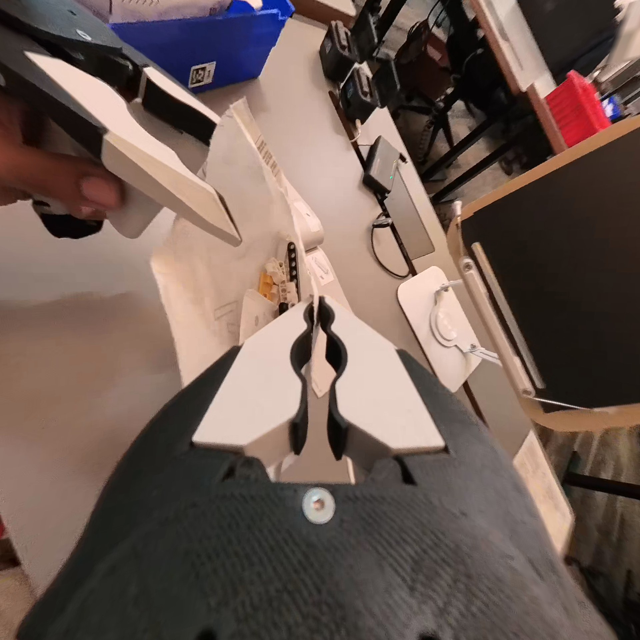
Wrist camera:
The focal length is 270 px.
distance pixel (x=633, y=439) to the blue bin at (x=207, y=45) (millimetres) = 4701
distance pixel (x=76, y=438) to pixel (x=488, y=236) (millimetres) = 498
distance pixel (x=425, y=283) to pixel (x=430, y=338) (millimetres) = 112
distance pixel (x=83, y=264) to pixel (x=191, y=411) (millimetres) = 288
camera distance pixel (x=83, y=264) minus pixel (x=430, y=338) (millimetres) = -239
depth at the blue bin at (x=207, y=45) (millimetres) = 317
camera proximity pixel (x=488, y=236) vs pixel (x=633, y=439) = pixel (x=488, y=236)
